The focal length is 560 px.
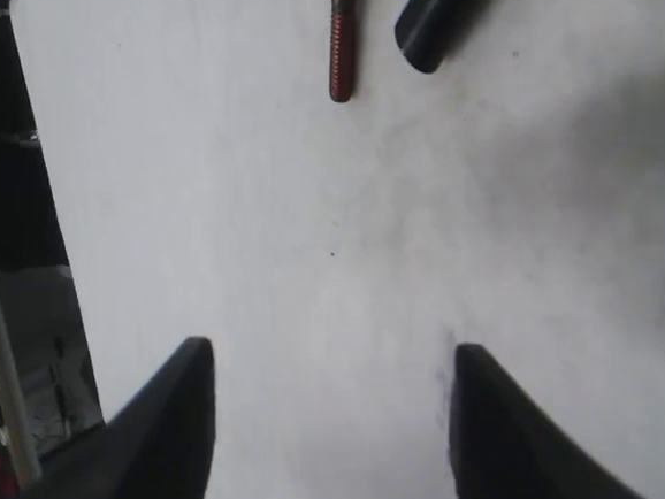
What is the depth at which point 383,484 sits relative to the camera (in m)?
0.254

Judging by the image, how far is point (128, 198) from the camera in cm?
37.7

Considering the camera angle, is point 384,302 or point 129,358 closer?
point 384,302

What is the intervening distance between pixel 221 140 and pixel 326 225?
79 mm

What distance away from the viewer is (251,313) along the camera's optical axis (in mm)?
297

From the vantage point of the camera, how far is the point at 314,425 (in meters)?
0.282

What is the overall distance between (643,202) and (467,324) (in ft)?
0.235

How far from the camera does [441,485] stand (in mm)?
225

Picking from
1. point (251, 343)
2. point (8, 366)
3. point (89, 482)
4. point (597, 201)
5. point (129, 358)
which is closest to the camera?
point (89, 482)

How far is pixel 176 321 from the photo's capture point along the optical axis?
37.6cm

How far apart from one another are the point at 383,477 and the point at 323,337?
65 millimetres

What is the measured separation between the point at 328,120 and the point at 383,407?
0.118m

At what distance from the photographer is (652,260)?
143mm

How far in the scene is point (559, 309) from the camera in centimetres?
16.6

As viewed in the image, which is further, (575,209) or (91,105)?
(91,105)

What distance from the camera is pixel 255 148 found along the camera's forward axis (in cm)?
25.6

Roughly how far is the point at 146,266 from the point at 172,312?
0.037m

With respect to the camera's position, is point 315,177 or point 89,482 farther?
point 315,177

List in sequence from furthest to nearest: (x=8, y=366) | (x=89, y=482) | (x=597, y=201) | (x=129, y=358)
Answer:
1. (x=8, y=366)
2. (x=129, y=358)
3. (x=597, y=201)
4. (x=89, y=482)

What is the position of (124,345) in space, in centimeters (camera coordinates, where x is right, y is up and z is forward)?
(-16.9, -7.8, 47.0)

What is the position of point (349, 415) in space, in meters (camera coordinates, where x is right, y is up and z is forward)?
(0.007, -0.073, 0.257)

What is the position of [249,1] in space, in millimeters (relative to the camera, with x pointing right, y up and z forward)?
(-34, 102, 229)

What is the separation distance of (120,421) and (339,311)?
154 mm
